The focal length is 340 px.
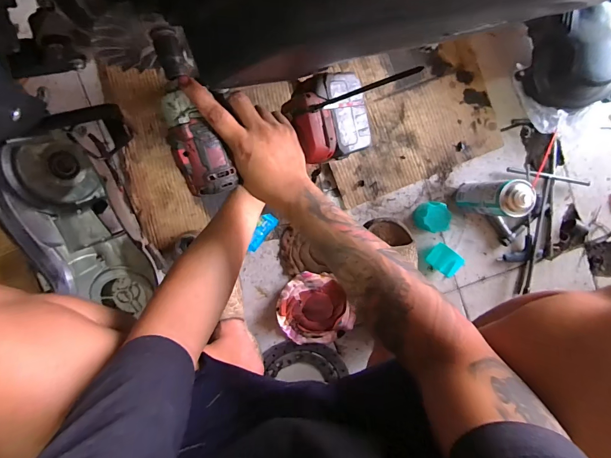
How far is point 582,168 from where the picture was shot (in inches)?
28.85

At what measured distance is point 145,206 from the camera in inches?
27.28

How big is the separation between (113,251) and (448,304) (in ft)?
2.011

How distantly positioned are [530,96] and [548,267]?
1.208ft

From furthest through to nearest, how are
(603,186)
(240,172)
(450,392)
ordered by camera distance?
(603,186), (240,172), (450,392)

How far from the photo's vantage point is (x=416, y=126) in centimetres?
69.8

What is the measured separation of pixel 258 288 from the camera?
726 millimetres

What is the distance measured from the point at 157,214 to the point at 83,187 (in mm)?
140

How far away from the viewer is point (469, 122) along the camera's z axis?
70.9 centimetres

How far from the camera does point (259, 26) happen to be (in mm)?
265

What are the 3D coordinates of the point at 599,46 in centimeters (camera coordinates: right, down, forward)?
(51.9, -32.3, 59.7)

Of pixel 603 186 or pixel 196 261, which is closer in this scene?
pixel 196 261

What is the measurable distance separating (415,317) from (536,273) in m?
0.567

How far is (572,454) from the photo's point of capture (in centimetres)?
23.3

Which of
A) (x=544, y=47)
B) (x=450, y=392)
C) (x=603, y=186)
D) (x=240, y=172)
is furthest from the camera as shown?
(x=603, y=186)

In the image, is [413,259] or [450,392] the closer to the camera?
[450,392]

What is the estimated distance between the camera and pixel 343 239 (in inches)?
14.61

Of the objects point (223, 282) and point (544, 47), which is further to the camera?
point (544, 47)

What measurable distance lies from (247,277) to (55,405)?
414 mm

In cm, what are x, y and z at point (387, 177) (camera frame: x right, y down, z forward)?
(17.1, -10.7, 70.7)

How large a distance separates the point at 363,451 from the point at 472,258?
0.569 metres

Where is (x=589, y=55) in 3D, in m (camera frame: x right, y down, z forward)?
(0.502, -0.308, 0.599)

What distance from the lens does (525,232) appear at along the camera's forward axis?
72.7 centimetres
